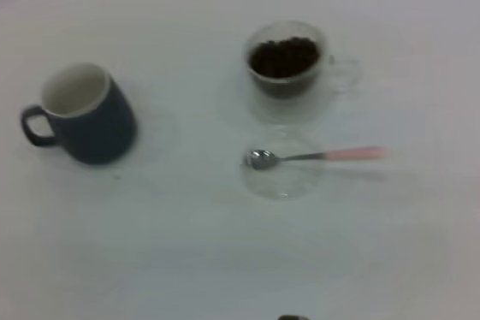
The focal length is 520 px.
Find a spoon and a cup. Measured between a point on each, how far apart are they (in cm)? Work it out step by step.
Spoon: pixel (258, 158), depth ≈ 57.6 cm
Cup: pixel (89, 115), depth ≈ 54.4 cm
Gap across the image ≈ 18.5 cm
Depth gap = 57.6 - 54.4 = 3.2 cm
Total distance = √(gap across the image² + depth gap²) = √(18.5² + 3.2²) = 18.8 cm
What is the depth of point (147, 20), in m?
0.72
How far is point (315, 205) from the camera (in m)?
0.54
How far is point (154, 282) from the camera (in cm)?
52.8
